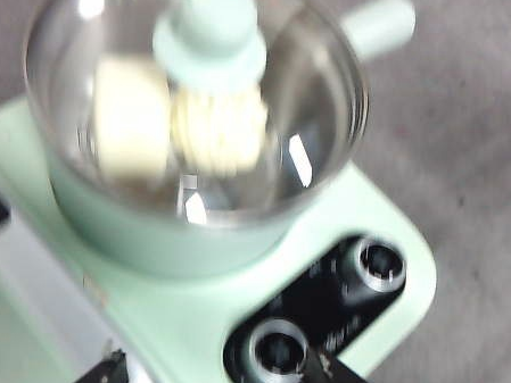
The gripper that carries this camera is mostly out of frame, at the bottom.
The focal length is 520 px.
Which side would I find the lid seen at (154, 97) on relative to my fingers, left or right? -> left
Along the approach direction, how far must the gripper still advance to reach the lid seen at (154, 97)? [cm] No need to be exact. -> 16
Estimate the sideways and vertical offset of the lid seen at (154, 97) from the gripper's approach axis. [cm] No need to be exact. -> 3 left, 5 up
